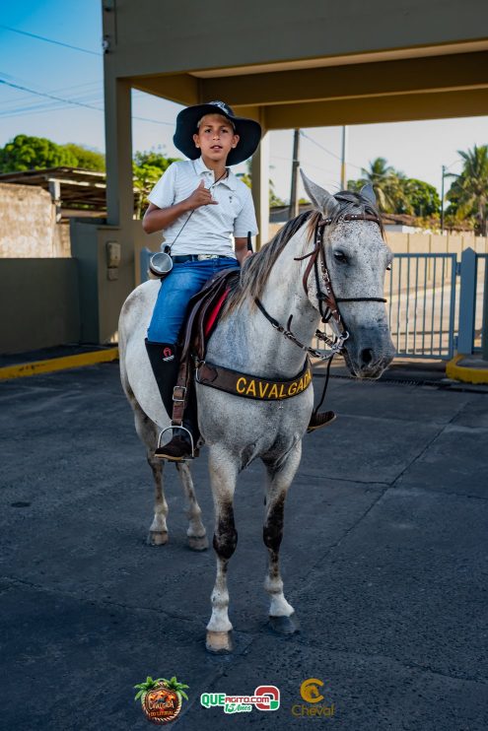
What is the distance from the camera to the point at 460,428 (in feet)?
25.1

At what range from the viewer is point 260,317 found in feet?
10.8

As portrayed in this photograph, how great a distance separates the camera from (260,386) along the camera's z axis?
3.24 m

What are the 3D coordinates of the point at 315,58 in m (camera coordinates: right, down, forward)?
(1.17, -4.97, 11.30)

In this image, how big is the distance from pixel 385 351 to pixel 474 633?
173 cm

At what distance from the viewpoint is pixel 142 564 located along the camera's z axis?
14.2ft

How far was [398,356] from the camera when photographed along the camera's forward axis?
12.3 m

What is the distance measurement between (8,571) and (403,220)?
5568 centimetres

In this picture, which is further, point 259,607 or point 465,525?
point 465,525

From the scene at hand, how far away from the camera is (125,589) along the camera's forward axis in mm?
3967

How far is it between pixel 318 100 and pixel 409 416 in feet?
29.3

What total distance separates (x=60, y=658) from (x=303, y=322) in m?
1.94

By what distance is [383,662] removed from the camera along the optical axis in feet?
10.5

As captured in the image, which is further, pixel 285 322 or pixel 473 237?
pixel 473 237

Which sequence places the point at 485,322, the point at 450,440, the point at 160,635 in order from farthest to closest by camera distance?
the point at 485,322 > the point at 450,440 > the point at 160,635

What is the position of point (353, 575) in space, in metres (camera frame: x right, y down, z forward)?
(0.65, 1.24, 4.12)

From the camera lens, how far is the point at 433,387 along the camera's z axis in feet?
32.6

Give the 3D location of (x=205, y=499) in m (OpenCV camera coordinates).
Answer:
(-0.30, 1.05, 5.44)

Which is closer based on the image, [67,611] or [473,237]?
[67,611]

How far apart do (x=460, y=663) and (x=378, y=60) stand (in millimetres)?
12013

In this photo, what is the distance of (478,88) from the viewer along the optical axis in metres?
13.6

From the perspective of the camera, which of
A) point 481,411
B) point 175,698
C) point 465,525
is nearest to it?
point 175,698

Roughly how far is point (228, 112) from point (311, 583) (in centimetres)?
266
